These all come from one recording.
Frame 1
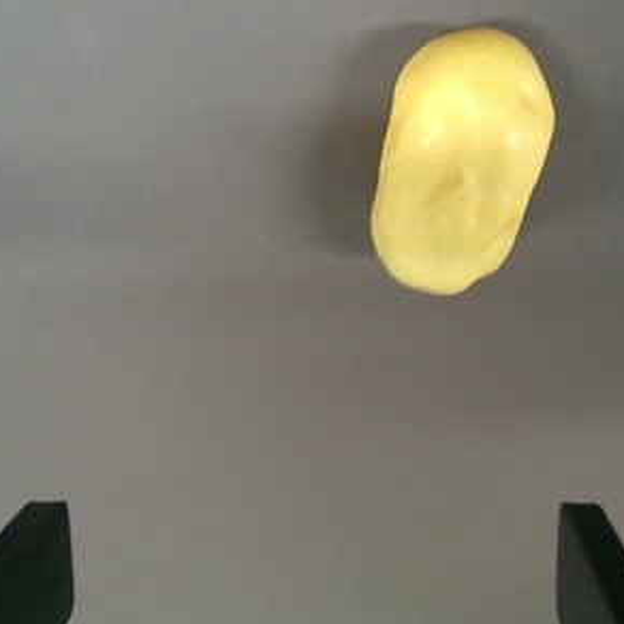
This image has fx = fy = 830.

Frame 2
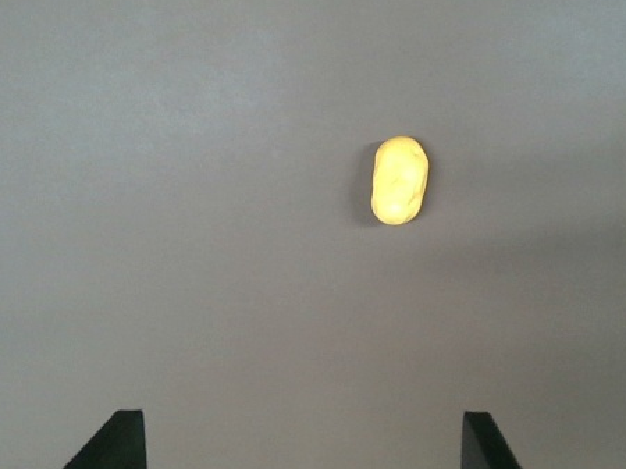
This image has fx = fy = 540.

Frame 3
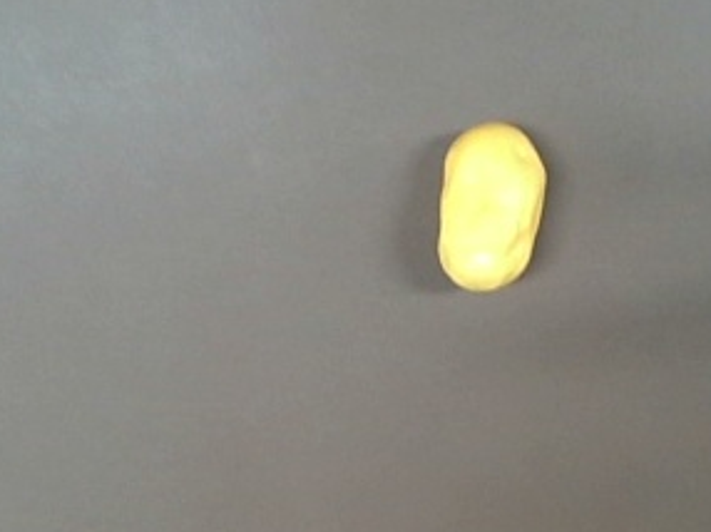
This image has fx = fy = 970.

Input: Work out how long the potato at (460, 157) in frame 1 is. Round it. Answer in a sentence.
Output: I'd say 9 cm.
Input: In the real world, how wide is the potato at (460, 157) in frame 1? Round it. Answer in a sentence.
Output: It's about 5 cm across.
